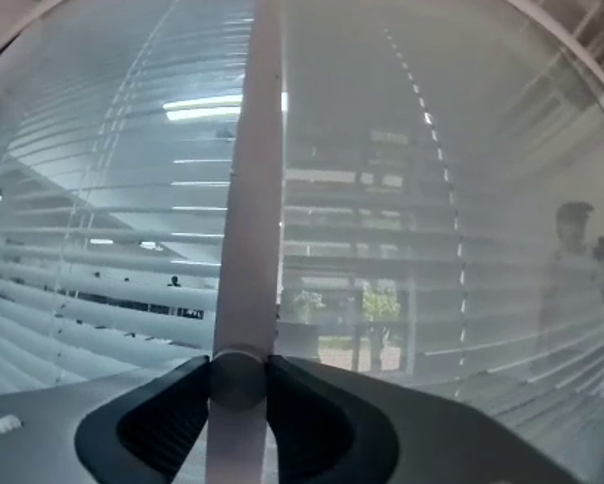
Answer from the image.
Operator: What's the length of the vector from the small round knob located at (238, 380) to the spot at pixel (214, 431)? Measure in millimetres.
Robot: Approx. 33 mm
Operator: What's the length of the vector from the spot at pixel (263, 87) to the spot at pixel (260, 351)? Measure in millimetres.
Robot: Approx. 153 mm
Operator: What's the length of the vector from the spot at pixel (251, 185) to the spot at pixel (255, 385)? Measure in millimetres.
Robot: Approx. 100 mm
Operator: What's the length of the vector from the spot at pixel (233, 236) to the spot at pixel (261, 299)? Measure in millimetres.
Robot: Approx. 34 mm
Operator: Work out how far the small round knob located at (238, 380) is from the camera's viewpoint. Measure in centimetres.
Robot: Approx. 9.0 cm
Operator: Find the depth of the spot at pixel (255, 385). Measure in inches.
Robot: Approx. 3.6 in
